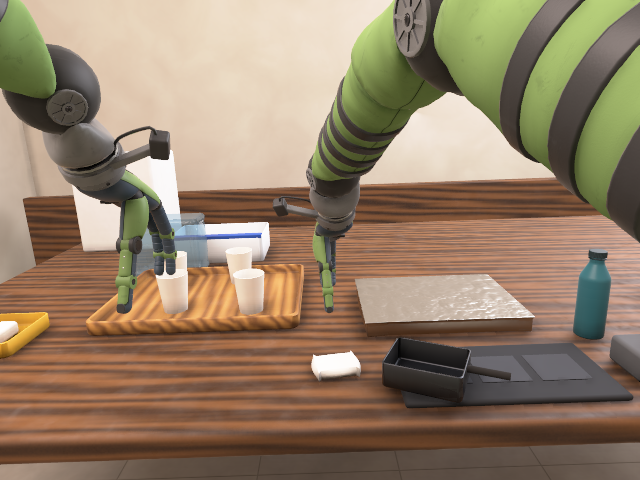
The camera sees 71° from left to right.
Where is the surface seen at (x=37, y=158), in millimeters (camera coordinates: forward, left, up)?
(2881, 1811, 522)

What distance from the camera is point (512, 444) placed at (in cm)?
67.9

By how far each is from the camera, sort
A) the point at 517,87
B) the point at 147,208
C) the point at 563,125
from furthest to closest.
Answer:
the point at 147,208 → the point at 517,87 → the point at 563,125

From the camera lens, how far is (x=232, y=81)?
2769 millimetres

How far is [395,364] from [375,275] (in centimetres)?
53.9

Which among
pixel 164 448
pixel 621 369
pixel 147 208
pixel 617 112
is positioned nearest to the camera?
pixel 617 112

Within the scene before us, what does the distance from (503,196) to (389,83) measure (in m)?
2.359

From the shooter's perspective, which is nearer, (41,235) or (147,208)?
(147,208)

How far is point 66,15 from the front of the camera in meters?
2.672

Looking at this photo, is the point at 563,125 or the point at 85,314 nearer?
the point at 563,125

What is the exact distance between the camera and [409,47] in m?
0.286

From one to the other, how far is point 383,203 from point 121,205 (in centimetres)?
208.6

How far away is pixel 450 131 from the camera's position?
2.850 meters

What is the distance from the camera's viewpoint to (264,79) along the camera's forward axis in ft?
9.079

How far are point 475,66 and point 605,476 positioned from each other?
180.3 cm

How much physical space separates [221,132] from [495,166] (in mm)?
1771

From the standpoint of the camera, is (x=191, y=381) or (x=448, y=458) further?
(x=448, y=458)

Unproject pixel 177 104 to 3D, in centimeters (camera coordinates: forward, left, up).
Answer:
(280.2, 88.8, 84.5)

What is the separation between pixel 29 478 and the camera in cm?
161.1

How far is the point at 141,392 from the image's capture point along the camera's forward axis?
784 millimetres

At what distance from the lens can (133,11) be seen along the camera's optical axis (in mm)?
2669

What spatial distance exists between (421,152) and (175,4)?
1735 millimetres

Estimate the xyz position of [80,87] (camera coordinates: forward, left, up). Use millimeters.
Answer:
(391, 208, 133)
